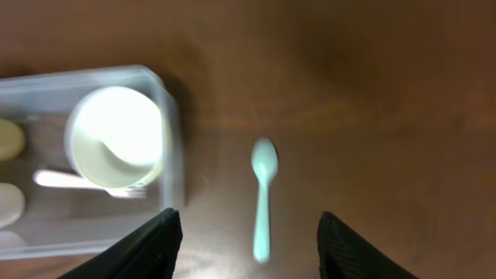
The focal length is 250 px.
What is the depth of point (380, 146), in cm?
33.7
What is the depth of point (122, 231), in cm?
34.8
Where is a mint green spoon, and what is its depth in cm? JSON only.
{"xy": [264, 163], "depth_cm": 33.6}
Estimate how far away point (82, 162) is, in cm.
29.3
